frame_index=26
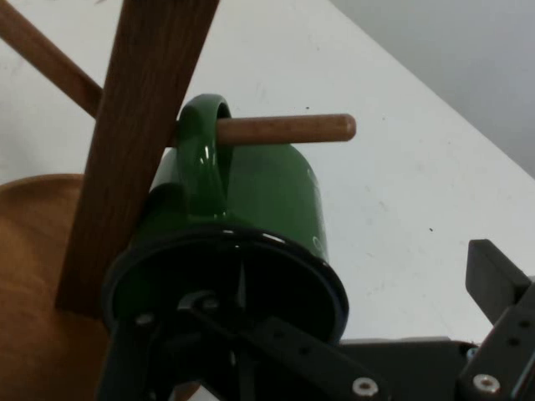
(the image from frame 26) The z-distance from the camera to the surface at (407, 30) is 848 millimeters.
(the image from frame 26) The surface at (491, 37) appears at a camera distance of 828 millimeters.
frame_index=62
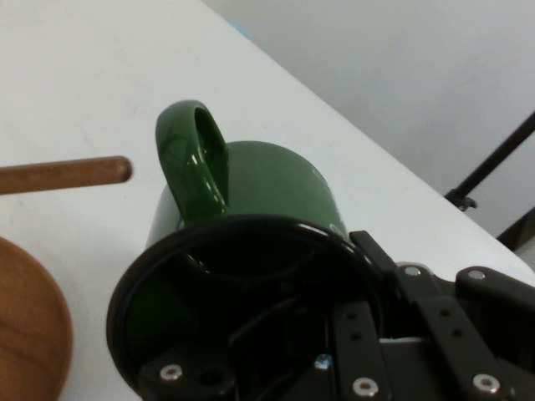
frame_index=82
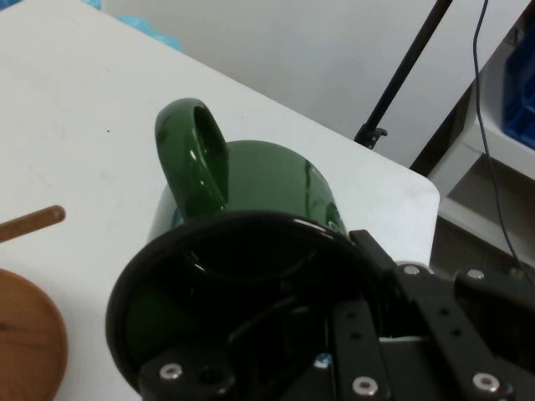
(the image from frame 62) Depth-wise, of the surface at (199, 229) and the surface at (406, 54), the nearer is the surface at (199, 229).
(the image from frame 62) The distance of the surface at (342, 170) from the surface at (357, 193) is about 33 millimeters.
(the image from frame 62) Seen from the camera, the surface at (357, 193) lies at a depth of 519 millimeters.
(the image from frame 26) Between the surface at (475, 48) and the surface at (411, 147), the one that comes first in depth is the surface at (411, 147).
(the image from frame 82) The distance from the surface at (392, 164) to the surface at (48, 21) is 486 millimeters.
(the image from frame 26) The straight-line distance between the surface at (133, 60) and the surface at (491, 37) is 820 millimeters.
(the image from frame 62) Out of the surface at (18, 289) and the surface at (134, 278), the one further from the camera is the surface at (18, 289).
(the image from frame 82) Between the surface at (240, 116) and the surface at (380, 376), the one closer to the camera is the surface at (380, 376).
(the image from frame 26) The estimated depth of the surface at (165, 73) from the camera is 151 millimeters.
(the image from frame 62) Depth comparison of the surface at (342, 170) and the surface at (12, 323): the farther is the surface at (342, 170).
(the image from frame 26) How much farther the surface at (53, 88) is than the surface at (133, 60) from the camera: 206 millimeters.
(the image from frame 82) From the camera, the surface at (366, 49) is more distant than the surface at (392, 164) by 307 millimeters.
